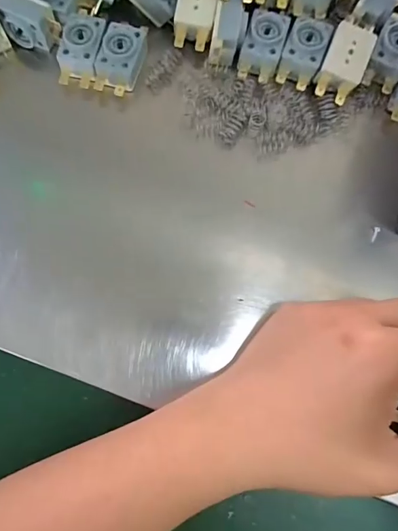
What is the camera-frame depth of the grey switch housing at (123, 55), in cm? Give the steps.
Edges: (141, 27), (118, 96)
True size across the view ≈ 5.0 cm
Size in pixels = √((141 − 118)² + (96 − 27)²) = 73 px
Focal length ≈ 390 px
Depth = focal length × true size / size in pixels = 390 × 5.0 / 73 = 26.7 cm
